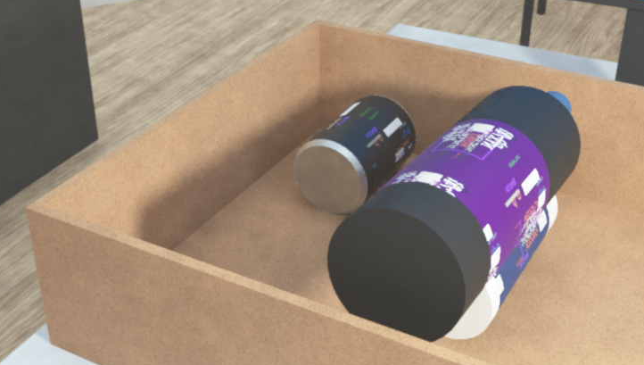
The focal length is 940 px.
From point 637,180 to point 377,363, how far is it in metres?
0.402

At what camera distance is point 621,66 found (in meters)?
0.944

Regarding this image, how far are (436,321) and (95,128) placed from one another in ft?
6.133

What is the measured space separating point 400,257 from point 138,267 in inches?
6.92

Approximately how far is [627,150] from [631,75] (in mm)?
147

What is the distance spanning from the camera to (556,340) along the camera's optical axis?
2.294 ft

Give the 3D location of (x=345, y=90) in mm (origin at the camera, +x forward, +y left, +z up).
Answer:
(947, -24, 92)

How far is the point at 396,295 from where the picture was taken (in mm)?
549

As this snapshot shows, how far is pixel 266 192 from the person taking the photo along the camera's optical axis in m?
0.877

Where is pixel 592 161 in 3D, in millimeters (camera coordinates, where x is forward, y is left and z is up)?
(848, -243, 19)

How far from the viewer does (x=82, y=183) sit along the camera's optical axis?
0.670 m

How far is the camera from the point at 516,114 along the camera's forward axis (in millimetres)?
660

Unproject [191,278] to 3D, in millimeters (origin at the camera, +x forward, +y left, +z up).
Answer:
(583, 81, -60)

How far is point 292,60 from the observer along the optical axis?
896 millimetres

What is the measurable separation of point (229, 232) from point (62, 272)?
0.199 metres

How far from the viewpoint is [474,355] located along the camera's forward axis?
2.246ft

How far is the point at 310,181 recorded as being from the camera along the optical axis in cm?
83.5

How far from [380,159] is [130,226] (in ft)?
0.750
